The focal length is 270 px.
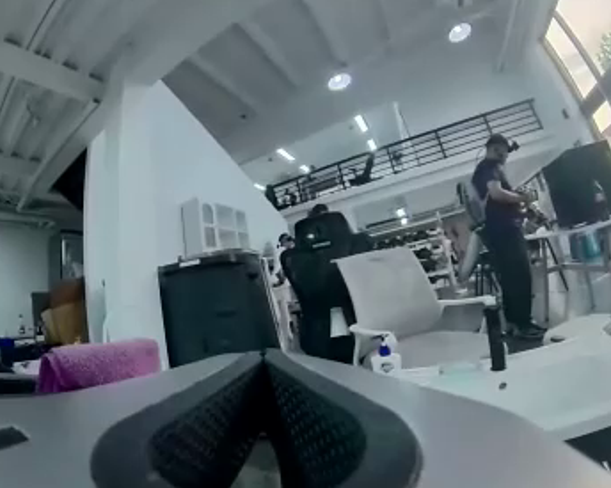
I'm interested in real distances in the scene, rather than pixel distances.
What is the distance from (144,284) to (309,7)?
546.4 centimetres

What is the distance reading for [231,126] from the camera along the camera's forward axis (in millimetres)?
6356

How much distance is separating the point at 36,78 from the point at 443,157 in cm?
666.4

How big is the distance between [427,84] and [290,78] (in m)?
3.228

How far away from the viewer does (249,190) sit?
4308 millimetres

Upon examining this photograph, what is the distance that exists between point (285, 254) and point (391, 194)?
497.9 cm

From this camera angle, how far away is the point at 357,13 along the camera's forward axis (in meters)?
4.268

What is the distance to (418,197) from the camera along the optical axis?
5952 millimetres

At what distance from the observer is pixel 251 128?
6.395 m

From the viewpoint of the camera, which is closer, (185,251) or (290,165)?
(185,251)

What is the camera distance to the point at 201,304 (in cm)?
136.9

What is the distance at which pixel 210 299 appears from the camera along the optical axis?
1.370m

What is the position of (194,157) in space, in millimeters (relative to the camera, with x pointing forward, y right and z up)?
(3216, -1446, 1148)

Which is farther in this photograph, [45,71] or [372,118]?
[372,118]

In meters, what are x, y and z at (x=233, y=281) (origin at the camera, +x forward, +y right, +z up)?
(1.405, -0.382, -0.205)

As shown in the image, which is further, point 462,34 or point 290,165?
point 290,165

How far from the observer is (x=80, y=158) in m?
2.217

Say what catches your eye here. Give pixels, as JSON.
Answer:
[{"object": "bottle", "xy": [379, 352]}]
